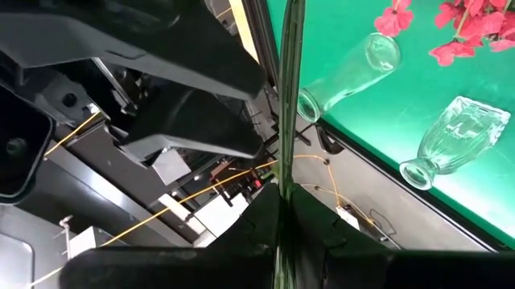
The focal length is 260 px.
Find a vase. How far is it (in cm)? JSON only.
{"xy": [463, 133], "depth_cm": 28.9}
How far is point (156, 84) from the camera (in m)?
0.15
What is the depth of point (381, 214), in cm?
276.9
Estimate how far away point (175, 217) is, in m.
4.16
